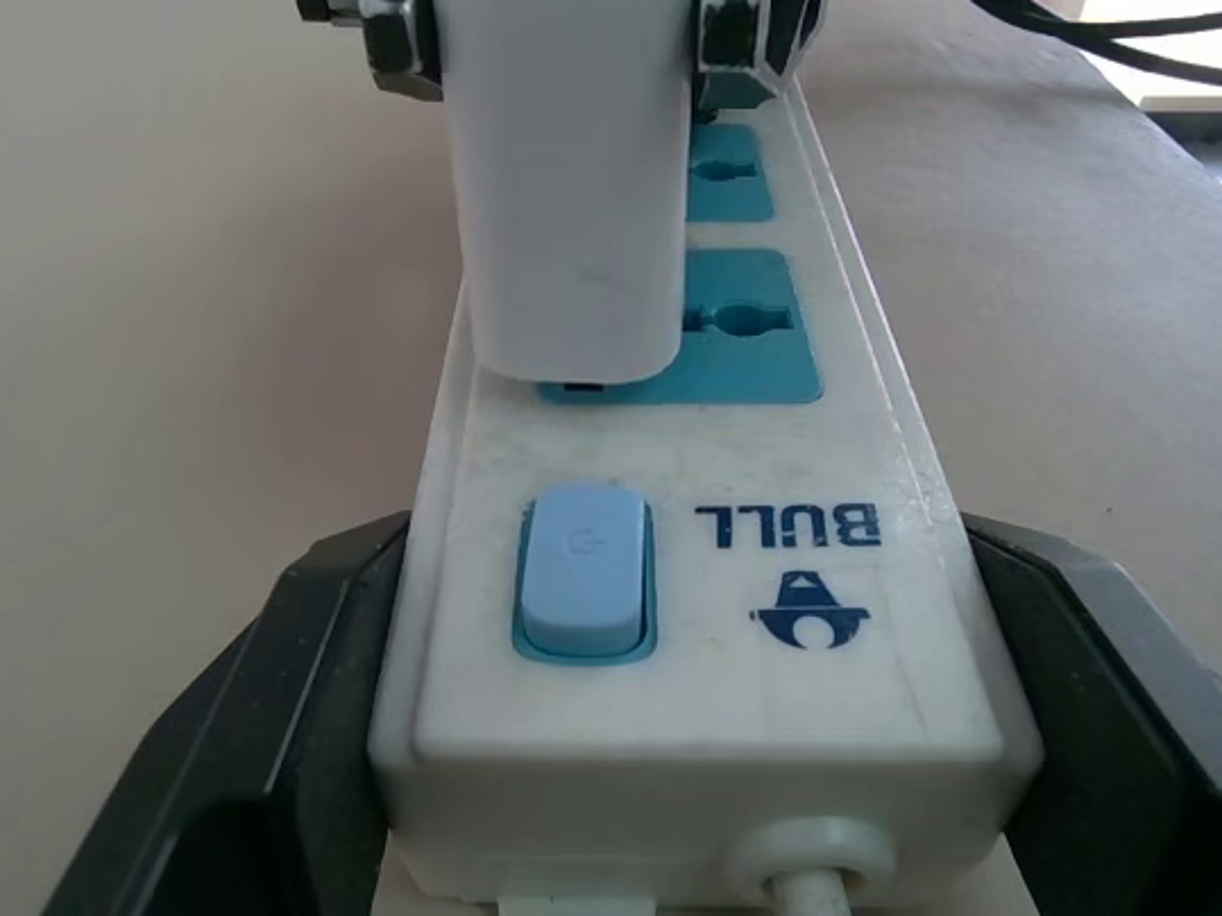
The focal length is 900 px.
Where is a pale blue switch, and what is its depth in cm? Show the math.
Location: (581, 590)
Endpoints: (522, 571), (645, 571)
Apparent size = 645 - 522 = 123 px
Physical size ≈ 1.1 cm
Depth = focal length · physical size / apparent size = 900 · 1.1 / 123 = 8.0 cm
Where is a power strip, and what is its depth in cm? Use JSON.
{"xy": [824, 710], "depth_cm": 7.6}
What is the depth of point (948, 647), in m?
0.079
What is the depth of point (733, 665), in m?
0.079
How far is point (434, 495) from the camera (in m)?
0.096
